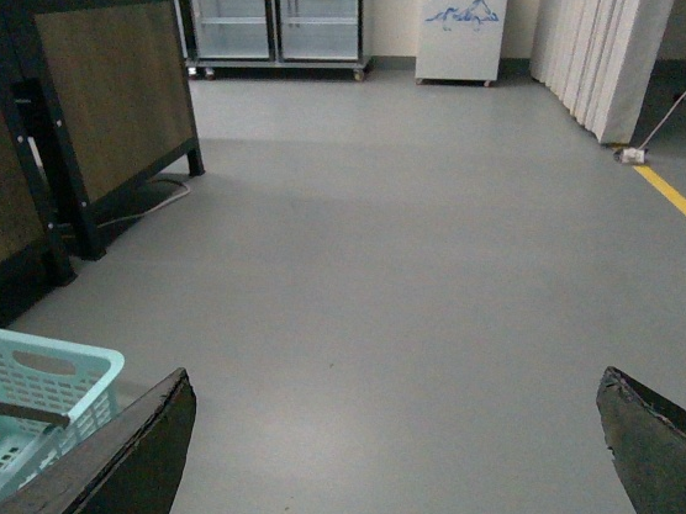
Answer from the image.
Q1. Which is closer to the camera if you compare the spot at (276, 510) and the spot at (112, 502)?
A1. spot at (112, 502)

Q2. Which is closer to the camera if you compare the spot at (84, 507) and the spot at (172, 461)?
A2. spot at (84, 507)

Q3. Tell me if the spot at (654, 502) is beyond 50 millimetres from the camera.
A3. Yes.

Q4. Find out if the spot at (100, 480) is farther than 40 millimetres from the camera
A4. Yes.

Q5. What's the z-distance of the spot at (58, 464) from the camera? In millimeters, please. No need to be exact.
A5. 70

